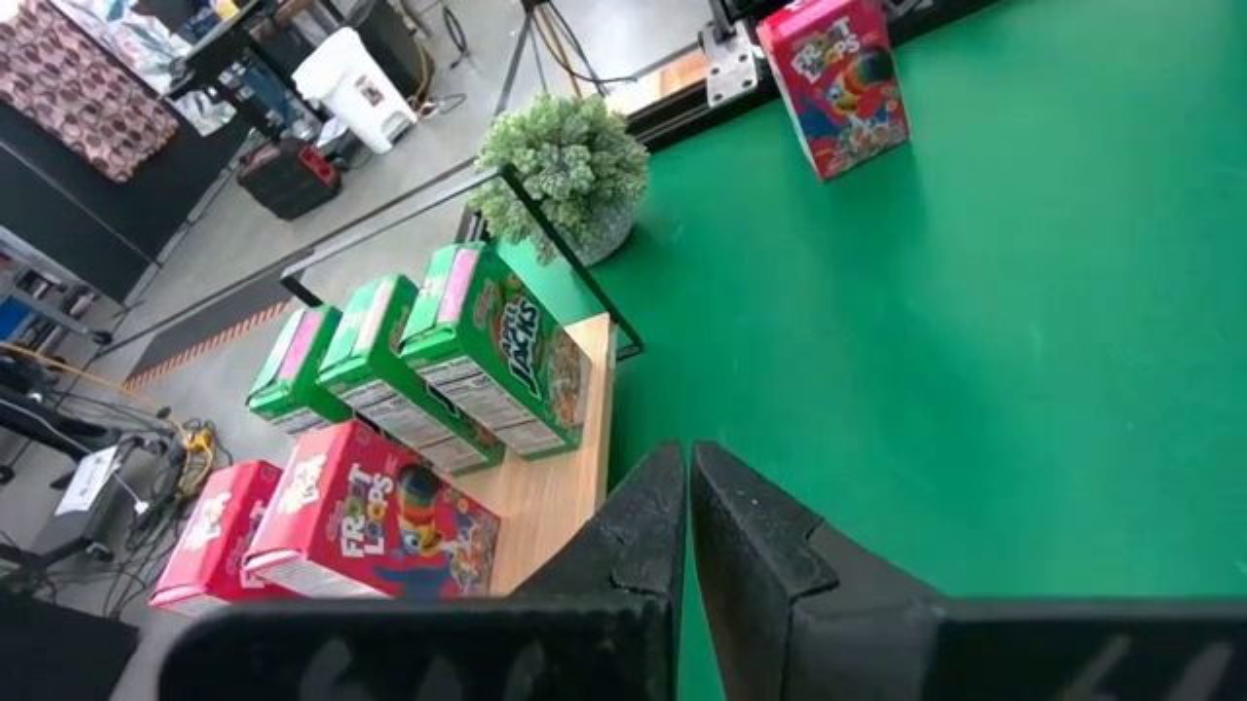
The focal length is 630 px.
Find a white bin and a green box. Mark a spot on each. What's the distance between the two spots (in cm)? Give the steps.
White bin: at (340, 78), depth: about 342.2 cm
Green box: at (488, 347), depth: about 33.4 cm
Offset in the image plane: about 213.5 cm
Depth offset = 342.2 - 33.4 = 308.8 cm
Total distance = sqrt(offset in the image plane^2 + depth offset^2) = sqrt(213.5^2 + 308.8^2) = 375.4 cm
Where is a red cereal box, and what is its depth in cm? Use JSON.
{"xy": [205, 581], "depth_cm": 29.2}
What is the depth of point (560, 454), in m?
0.396
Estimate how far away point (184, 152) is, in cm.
508.1
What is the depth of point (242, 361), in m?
2.920
